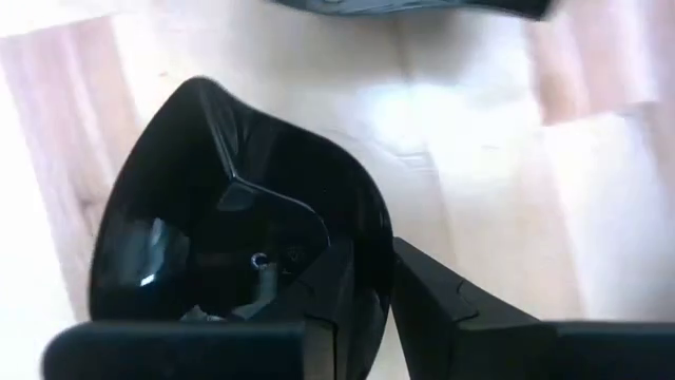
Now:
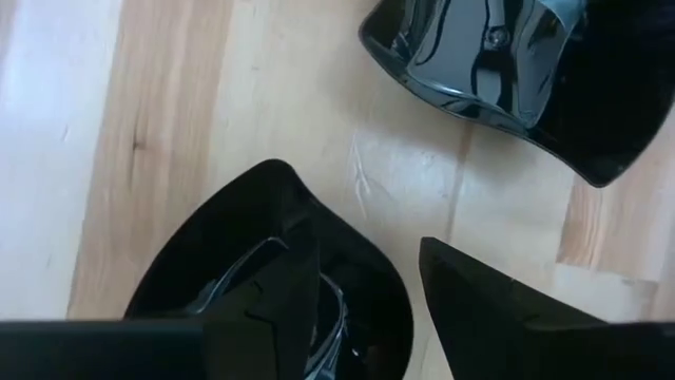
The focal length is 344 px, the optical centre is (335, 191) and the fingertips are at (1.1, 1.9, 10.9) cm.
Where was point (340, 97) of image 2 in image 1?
[259, 66]
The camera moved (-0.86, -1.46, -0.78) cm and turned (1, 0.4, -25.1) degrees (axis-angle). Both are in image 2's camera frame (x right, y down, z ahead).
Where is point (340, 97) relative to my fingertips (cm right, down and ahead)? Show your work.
In image 1: (259, 66)
Lens distortion: small
With the camera's turn undone = (259, 66) rotated by (-1, -0.4, 25.1) degrees = (316, 52)
Shift in y = 52 - 97 = -45 px
Pixels from centre = 52 - 191 = -139 px
Depth = (focal length * move down - pixels from centre * move ahead) / shift = (344 * (-1.46) - (-139) * (-0.78)) / (-45) = (-502.24 - 108.42) / (-45) = -610.66 / (-45) = 13.6 cm
Right of the camera = (x - centre x) * depth / focal length = (340 - 335) * 13.6 / 344 = 0.2 cm
Down from the camera = (y - centre y) * depth / focal length = (97 - 191) * 13.6 / 344 = -3.7 cm
From the fingertips = (right, down, depth) - fingertips = (0.2, -3.7, 13.6) - (1.1, 1.9, 10.9) = (-0.9, -5.6, 2.7) cm
Between the fingers? no
